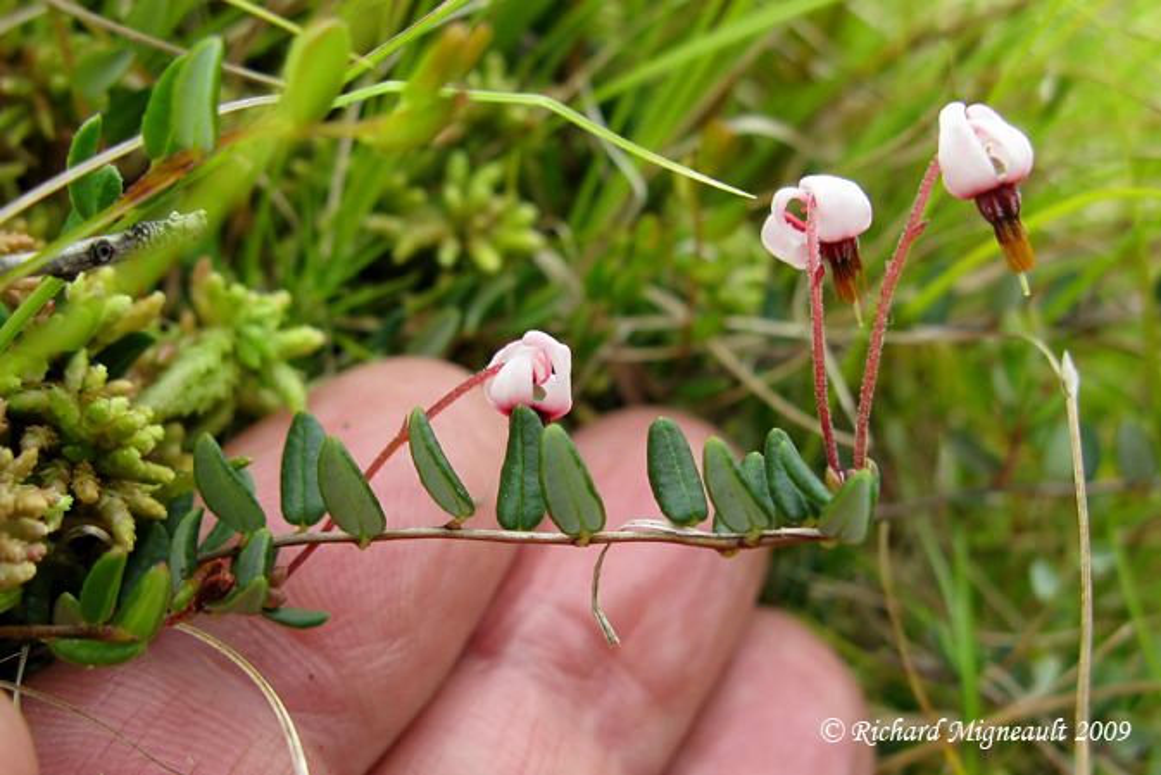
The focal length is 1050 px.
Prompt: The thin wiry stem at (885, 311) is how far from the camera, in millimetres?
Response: The camera depth at the thin wiry stem at (885, 311) is 74 millimetres.

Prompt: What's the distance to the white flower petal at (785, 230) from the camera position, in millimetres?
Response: The depth of the white flower petal at (785, 230) is 76 millimetres.

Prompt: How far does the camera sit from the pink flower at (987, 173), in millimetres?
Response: Along the camera's viewing axis, the pink flower at (987, 173) is 70 millimetres out.

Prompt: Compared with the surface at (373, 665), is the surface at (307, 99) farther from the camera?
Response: No.

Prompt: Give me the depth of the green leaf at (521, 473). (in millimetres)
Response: Judging by eye, the green leaf at (521, 473) is 75 millimetres from the camera.

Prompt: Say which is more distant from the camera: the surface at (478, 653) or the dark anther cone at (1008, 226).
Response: Of the surface at (478, 653) and the dark anther cone at (1008, 226), the one farther from the camera is the surface at (478, 653).

